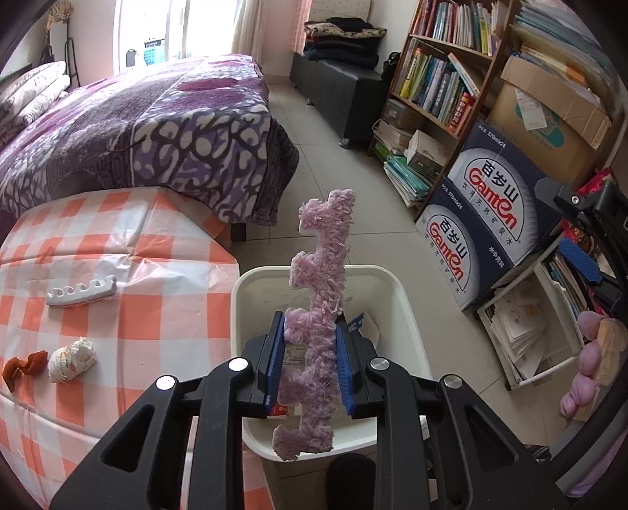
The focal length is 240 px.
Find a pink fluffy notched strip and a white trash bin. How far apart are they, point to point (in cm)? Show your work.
Pink fluffy notched strip: at (325, 243), depth ~ 13.2 cm
White trash bin: at (251, 282), depth ~ 28.7 cm
Gap in the image plane ~ 8.7 cm
Depth gap = 28.7 - 13.2 = 15.5 cm
Distance = sqrt(gap in the image plane**2 + depth gap**2) = sqrt(8.7**2 + 15.5**2) = 17.8 cm
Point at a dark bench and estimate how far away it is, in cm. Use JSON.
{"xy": [337, 86], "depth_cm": 97.6}
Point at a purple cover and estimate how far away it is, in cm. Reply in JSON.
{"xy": [137, 129], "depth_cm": 32.6}
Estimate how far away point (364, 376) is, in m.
0.07
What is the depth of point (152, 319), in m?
0.22
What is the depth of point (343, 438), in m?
0.23
